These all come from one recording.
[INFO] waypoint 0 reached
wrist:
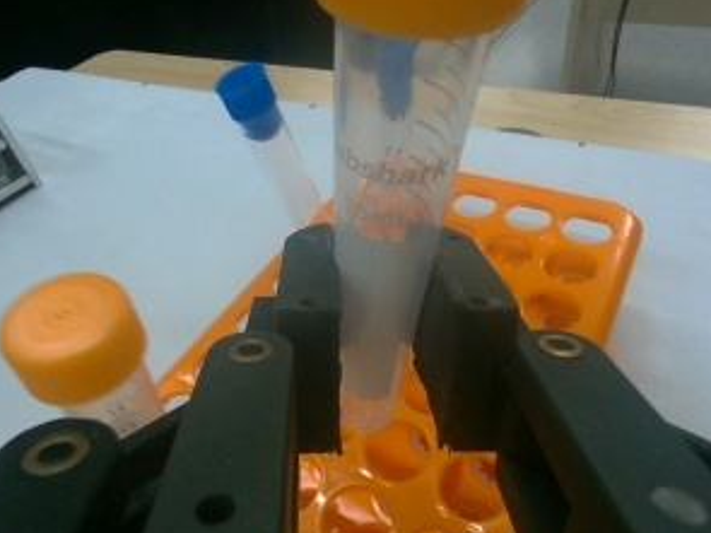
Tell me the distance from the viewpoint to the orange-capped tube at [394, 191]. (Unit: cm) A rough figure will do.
7 centimeters
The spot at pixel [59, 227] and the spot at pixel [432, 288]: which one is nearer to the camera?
the spot at pixel [432, 288]
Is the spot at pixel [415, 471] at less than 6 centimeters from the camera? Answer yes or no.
no
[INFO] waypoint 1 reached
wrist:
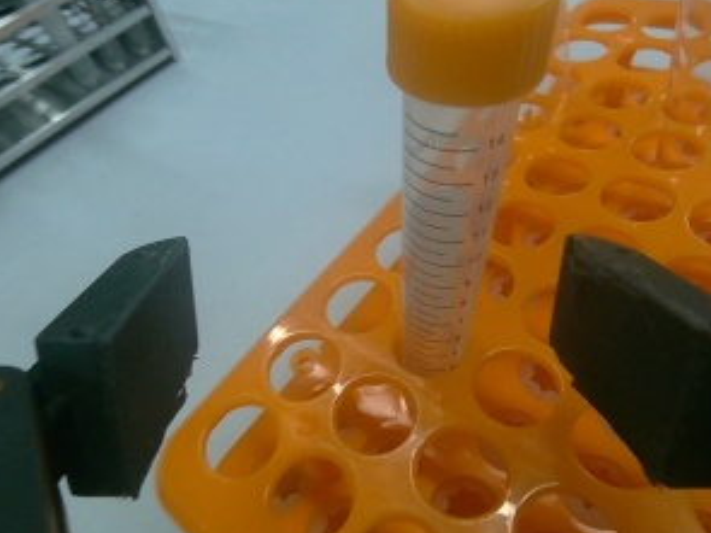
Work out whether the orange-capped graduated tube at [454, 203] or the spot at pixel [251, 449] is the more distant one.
the spot at pixel [251, 449]
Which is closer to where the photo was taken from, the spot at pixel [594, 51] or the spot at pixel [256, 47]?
the spot at pixel [594, 51]
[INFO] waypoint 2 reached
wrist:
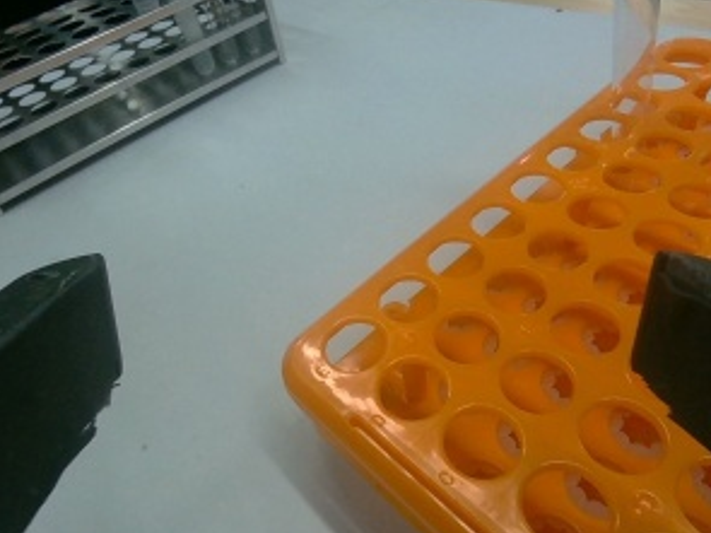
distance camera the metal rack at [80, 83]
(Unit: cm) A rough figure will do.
35 centimeters
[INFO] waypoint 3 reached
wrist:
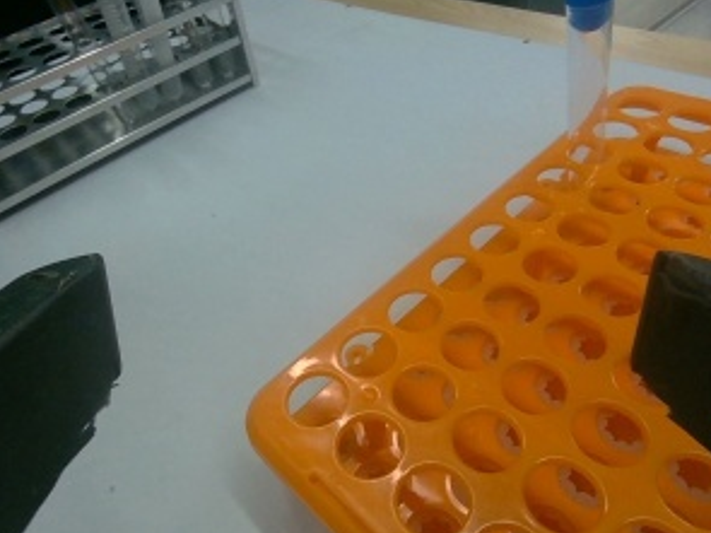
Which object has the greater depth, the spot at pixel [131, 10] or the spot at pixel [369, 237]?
the spot at pixel [131, 10]
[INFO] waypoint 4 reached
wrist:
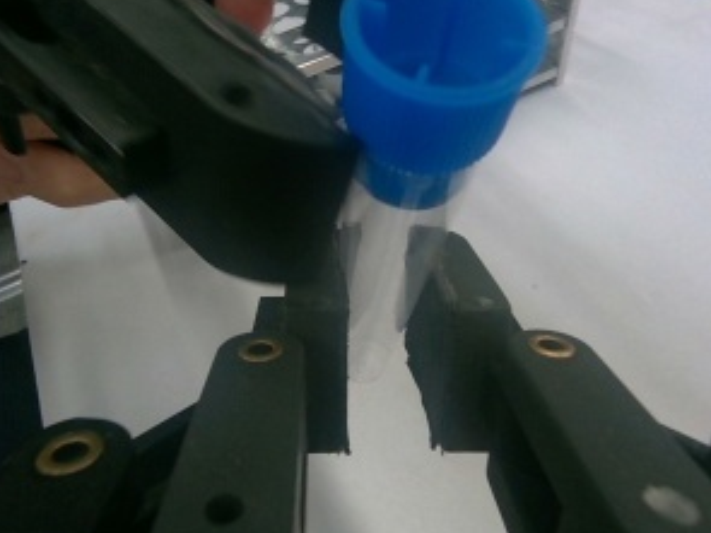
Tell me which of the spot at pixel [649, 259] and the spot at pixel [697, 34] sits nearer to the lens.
the spot at pixel [649, 259]
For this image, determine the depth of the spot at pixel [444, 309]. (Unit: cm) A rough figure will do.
8 centimeters
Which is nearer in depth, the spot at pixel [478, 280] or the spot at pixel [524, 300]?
the spot at pixel [478, 280]
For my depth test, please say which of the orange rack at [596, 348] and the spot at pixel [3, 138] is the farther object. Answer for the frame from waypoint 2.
the spot at pixel [3, 138]
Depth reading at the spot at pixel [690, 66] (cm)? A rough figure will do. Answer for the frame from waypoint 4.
33 centimeters
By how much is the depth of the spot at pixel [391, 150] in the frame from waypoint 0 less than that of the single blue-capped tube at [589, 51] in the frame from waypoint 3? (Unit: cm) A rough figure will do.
12 centimeters
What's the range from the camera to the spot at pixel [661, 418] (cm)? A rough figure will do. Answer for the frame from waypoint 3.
14 centimeters
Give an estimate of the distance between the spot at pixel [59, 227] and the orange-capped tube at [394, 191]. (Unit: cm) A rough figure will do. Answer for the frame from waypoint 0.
34 centimeters
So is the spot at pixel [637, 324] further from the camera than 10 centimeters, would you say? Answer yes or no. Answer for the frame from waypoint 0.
yes
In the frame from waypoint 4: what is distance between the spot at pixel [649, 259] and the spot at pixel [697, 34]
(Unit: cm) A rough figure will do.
21 centimeters
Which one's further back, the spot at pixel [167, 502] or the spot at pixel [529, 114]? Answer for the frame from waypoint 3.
the spot at pixel [529, 114]
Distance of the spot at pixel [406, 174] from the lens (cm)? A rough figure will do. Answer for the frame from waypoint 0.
7 centimeters
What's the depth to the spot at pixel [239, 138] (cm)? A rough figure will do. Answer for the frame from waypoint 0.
40 centimeters
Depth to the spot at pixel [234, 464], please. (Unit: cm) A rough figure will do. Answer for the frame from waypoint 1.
12 centimeters
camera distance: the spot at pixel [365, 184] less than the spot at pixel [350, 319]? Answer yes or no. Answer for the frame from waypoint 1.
no
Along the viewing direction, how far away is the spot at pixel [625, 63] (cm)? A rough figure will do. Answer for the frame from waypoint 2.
21 centimeters
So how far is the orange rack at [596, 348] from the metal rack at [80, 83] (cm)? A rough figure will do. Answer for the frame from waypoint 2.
35 centimeters
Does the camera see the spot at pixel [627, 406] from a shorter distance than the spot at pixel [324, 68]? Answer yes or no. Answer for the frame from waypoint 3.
yes
